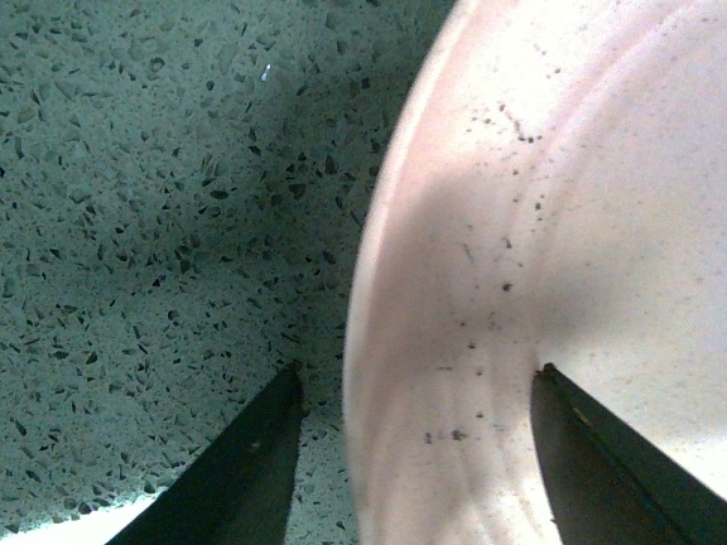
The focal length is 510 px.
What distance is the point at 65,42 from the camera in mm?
96

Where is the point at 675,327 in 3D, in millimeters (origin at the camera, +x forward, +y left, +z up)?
(105, -66, -12)

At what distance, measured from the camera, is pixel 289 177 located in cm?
10.0

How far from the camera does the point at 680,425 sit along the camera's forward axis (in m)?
0.11

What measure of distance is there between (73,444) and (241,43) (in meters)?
0.09

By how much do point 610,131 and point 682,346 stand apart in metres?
0.05

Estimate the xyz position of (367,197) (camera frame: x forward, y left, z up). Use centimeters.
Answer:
(10.1, -0.1, 1.5)

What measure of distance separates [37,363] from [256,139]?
2.55 inches

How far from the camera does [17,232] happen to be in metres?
0.10

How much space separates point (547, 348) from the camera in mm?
107

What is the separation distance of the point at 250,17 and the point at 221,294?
0.179 feet

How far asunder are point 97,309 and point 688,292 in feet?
0.40

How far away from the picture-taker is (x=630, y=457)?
72mm

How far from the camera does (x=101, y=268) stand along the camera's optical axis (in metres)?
0.10

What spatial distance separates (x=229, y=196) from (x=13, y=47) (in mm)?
49

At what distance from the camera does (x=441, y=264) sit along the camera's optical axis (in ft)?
0.33

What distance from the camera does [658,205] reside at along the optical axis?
4.00 inches

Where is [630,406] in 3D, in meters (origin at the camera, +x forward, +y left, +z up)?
(0.108, -0.058, -0.029)
